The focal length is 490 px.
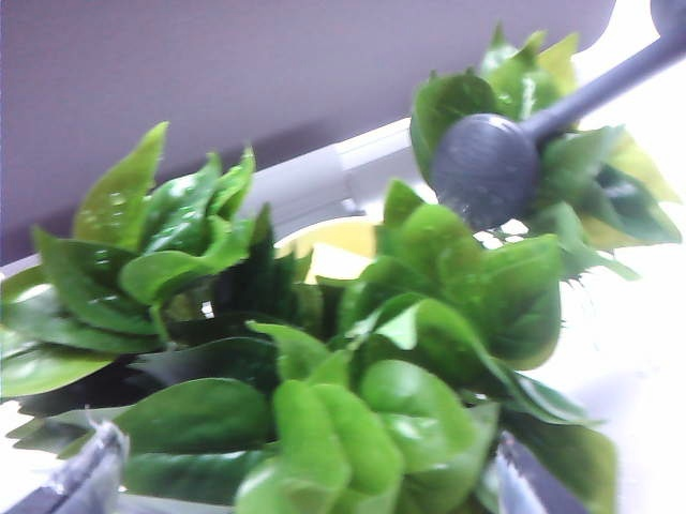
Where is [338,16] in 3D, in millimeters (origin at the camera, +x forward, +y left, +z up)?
(479, 14, 237)

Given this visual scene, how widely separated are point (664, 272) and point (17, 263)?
640 millimetres

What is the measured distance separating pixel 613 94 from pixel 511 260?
0.450 feet

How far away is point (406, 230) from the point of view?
172 mm

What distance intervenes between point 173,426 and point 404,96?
497 millimetres

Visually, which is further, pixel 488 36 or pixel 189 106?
pixel 488 36

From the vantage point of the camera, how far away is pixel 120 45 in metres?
0.416

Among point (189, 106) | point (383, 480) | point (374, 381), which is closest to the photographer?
point (383, 480)

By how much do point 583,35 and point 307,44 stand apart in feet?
1.256

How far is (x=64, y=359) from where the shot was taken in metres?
0.198

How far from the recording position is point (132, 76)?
1.431ft

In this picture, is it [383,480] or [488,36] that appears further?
[488,36]

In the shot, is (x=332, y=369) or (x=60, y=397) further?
(x=60, y=397)

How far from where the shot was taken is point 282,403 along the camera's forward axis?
155 mm

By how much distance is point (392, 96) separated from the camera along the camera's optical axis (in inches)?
22.52

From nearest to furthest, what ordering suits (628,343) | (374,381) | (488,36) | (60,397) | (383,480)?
(383,480) < (374,381) < (60,397) < (628,343) < (488,36)

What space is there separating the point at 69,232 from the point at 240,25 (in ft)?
0.915

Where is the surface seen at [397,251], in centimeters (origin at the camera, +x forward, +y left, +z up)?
(17.4, -1.6, 0.3)

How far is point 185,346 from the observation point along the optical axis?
0.703ft

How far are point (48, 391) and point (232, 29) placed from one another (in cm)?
36.5

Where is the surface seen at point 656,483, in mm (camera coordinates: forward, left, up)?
(346, -217, -161)

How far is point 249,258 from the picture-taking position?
9.18 inches

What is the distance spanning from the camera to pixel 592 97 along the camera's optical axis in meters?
0.252
